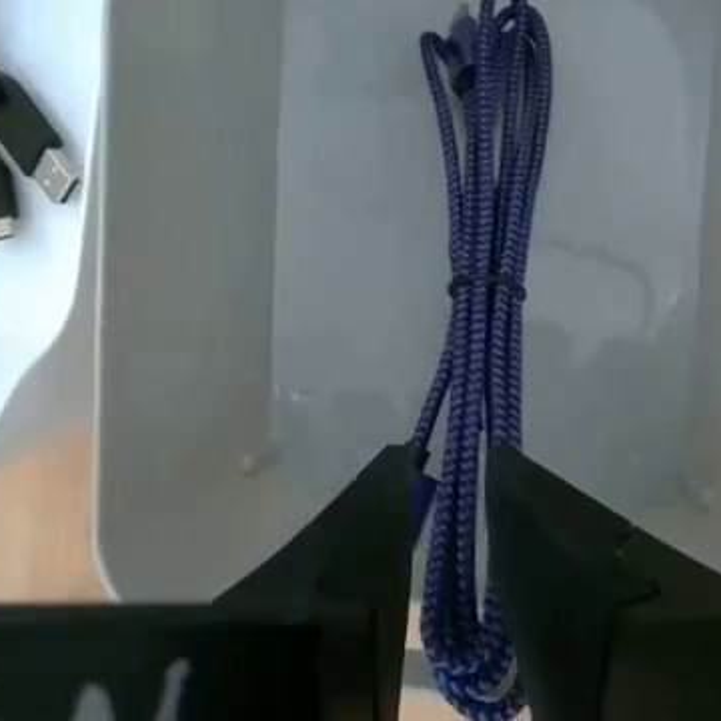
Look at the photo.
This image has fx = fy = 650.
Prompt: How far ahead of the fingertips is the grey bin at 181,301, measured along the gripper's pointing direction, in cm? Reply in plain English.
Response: Moving straight along its axis, the tool tip reaches the level of the grey bin at 181,301 after 4.9 centimeters.

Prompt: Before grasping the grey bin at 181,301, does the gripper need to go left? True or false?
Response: True

